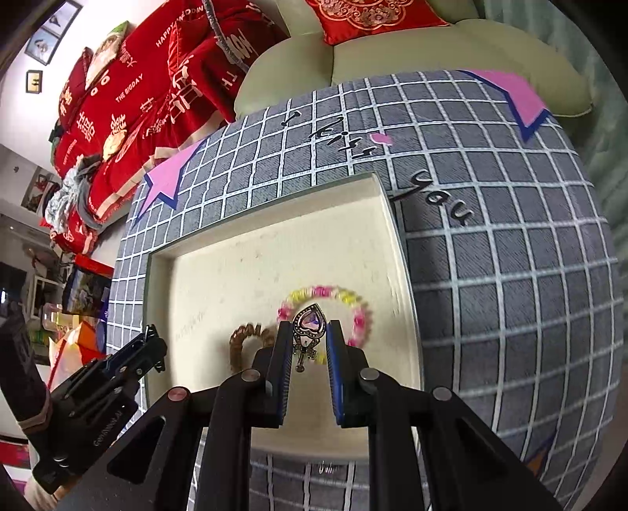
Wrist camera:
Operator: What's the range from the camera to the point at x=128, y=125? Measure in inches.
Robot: approximately 42.3in
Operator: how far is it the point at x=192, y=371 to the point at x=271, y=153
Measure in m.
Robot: approximately 0.272m
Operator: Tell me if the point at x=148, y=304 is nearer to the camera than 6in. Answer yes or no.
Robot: no
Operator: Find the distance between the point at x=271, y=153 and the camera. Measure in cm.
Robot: approximately 27.1cm
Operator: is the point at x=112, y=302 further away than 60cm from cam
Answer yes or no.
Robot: no
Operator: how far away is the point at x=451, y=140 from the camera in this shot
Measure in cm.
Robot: approximately 18.7cm
